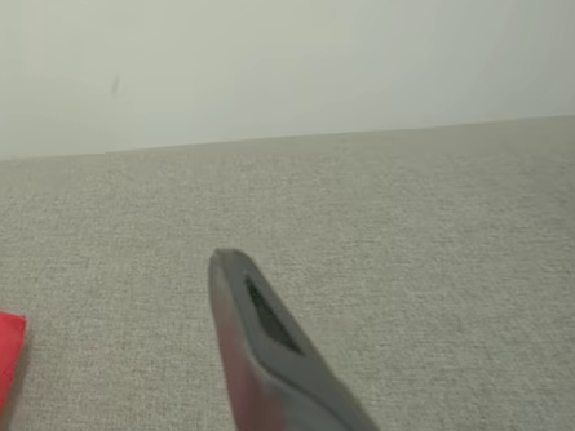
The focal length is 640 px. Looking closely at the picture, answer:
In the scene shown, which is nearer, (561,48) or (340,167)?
(340,167)

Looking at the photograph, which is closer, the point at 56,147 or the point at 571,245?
the point at 571,245

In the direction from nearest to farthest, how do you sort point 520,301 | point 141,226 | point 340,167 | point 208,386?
point 208,386 < point 520,301 < point 141,226 < point 340,167

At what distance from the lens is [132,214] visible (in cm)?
35.4

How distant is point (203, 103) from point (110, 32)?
0.357ft

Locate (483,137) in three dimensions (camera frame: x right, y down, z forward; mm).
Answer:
(117, -48, 449)

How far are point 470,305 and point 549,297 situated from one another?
3.2 centimetres

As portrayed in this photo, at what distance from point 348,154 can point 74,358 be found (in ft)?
0.773

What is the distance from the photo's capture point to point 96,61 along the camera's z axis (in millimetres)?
586

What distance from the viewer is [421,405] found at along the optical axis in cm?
23.9

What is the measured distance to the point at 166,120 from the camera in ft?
2.022

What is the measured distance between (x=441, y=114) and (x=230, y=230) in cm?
35.0

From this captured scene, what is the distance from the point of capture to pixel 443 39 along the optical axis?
603 millimetres

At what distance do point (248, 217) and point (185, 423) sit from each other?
146 millimetres

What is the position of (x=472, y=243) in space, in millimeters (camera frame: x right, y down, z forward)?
(82, 13, 327)

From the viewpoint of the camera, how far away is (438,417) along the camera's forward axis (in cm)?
23.5

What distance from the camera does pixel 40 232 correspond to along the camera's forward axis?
33.5cm

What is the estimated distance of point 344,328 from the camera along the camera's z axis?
27.0 centimetres

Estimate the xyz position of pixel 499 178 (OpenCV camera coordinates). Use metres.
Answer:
(0.109, -0.019, 0.388)

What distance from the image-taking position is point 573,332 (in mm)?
275

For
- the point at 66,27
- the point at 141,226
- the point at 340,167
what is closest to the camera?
the point at 141,226

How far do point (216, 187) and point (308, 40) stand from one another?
256 mm

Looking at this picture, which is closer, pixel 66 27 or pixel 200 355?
pixel 200 355
